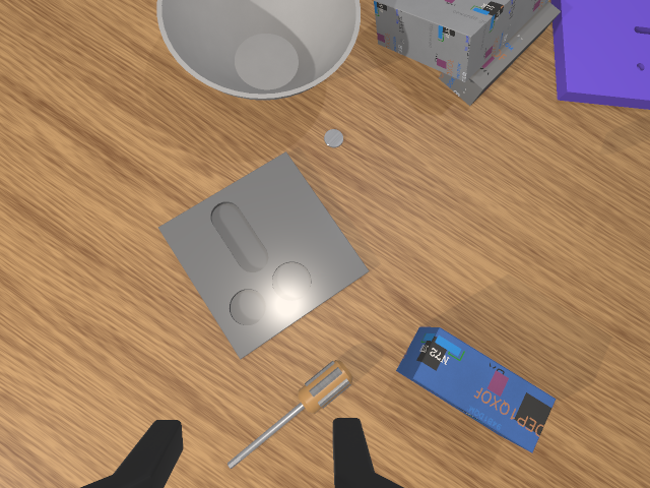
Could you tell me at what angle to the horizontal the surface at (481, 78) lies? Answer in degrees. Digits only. 0
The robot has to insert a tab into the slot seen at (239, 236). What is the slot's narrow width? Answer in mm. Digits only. 26
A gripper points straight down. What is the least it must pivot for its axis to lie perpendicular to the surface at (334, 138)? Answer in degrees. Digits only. 0
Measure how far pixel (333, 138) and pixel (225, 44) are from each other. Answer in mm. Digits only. 132
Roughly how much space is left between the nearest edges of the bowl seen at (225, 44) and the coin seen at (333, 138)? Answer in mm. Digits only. 45
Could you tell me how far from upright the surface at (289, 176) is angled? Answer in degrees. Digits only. 90
